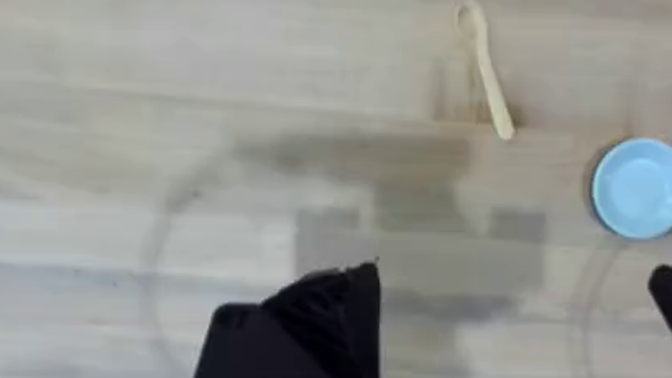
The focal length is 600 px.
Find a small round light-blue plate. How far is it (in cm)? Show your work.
Position in the image: (643, 178)
Endpoints: (642, 138), (642, 239)
Size in pixels = 239 - 138 = 101 px
Actual size ≈ 7.9 cm
Distance = focal length * actual size / size in pixels = 600 * 7.9 / 101 = 46.9 cm
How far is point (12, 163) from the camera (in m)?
0.447
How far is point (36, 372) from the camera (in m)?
0.460
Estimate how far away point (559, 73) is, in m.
0.471
